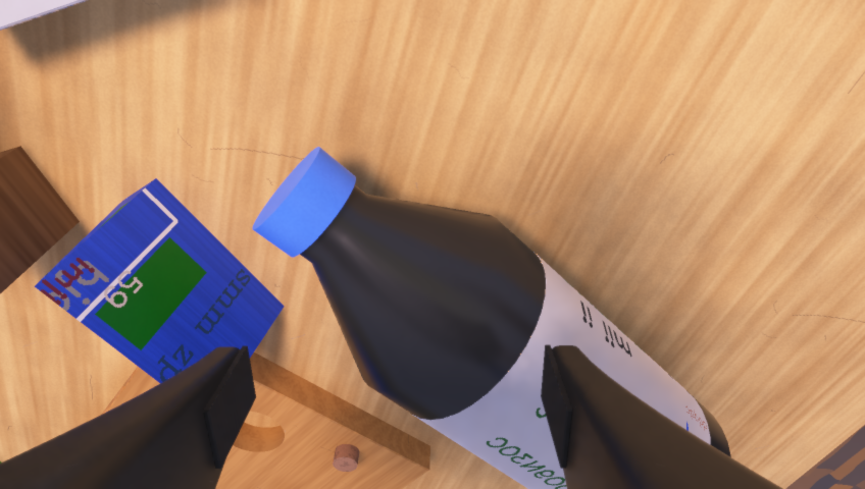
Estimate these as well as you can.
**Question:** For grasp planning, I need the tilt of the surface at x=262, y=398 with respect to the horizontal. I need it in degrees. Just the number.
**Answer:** 0

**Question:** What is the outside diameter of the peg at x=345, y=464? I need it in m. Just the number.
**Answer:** 0.011

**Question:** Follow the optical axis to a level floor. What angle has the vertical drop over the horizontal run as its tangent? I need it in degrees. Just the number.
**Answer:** 56

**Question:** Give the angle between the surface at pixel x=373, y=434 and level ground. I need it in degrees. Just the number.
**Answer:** 89

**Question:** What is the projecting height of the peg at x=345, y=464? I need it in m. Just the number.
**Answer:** 0.007

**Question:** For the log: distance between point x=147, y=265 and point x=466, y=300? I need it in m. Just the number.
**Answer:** 0.111

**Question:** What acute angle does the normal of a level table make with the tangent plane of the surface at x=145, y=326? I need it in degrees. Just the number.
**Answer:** 20

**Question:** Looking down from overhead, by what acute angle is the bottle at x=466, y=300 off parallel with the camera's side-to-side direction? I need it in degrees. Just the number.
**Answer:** 44

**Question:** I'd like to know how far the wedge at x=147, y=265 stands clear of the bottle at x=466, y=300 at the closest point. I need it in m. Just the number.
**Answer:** 0.045

